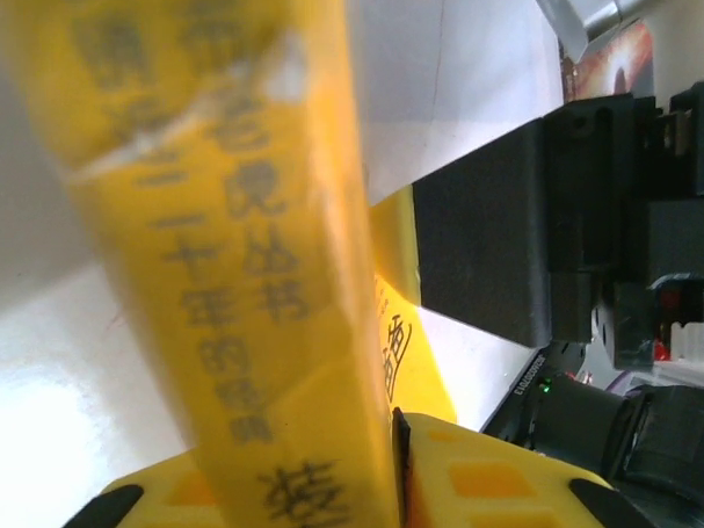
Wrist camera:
Q1. How far away does the dark brown cover at column 614, row 59 sit from the point where this was shot?
A1. 33.7 cm

Q2. Judging from the image, how far is the dark brown cover at column 614, row 59 from pixel column 596, row 404?
A2. 25.2 cm

Q3. Depth-wise, which is further back, pixel column 297, row 479 or pixel column 596, row 404?
A3. pixel column 596, row 404

Q4. What is the depth value of pixel column 592, row 259?
A4. 10.8 cm

Q5. depth of pixel column 545, row 458
A5. 7.0 cm

Q6. What is the distance between the camera and pixel column 577, row 200?
A6. 10.8 cm

Q7. If I'm looking through this camera, how far away is pixel column 74, row 293?
A7. 11.7 cm

